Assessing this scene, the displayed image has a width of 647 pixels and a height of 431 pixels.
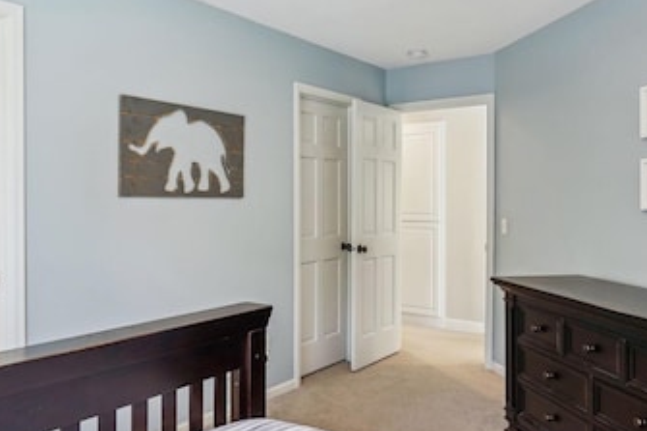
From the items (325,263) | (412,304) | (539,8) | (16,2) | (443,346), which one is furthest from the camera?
(412,304)

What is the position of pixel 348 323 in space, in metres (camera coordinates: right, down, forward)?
(0.18, 0.85, 4.57)

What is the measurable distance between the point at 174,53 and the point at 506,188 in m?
2.57

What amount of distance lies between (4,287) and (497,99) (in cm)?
354

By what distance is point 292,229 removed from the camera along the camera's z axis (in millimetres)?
3920

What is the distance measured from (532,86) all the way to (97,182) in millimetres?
2899

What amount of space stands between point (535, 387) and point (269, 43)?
2.55 meters

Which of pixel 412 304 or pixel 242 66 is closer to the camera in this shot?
pixel 242 66

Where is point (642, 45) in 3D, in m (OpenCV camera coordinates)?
(1.59, -0.86, 3.07)

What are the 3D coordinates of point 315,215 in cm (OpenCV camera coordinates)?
(-7, 0, 430)

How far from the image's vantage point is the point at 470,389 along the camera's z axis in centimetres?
412

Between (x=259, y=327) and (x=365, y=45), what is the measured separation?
292cm

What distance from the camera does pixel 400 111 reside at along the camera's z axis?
4957 mm

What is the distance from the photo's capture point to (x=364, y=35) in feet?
12.9

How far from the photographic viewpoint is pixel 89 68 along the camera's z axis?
261 centimetres

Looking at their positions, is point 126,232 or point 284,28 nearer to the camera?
point 126,232

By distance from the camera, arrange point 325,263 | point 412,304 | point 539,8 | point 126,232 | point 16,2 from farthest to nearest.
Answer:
point 412,304 → point 325,263 → point 539,8 → point 126,232 → point 16,2

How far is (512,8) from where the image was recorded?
346 centimetres

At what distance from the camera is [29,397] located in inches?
47.1

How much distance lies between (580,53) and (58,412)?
3.40m

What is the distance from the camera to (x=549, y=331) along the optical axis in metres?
2.95

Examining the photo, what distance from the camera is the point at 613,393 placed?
2521mm

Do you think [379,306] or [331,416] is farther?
[379,306]
